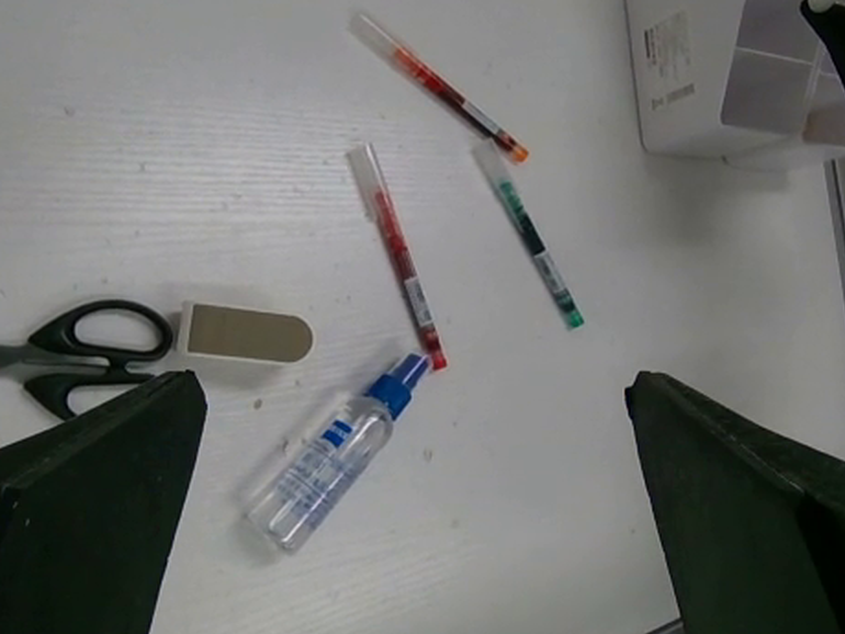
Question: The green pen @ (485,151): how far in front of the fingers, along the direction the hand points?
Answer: Around 29.7 centimetres to go.

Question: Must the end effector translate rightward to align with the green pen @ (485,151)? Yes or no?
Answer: Yes

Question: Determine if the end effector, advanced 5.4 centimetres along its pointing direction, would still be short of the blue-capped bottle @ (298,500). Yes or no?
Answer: Yes

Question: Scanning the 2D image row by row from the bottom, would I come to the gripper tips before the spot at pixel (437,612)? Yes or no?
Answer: No.

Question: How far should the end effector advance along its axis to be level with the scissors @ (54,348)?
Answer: 11.3 centimetres along the approach axis.

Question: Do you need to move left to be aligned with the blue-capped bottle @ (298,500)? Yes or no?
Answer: Yes

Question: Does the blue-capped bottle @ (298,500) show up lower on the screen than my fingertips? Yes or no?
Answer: Yes.

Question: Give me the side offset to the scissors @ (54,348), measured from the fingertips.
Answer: Probably 17.4 centimetres left.

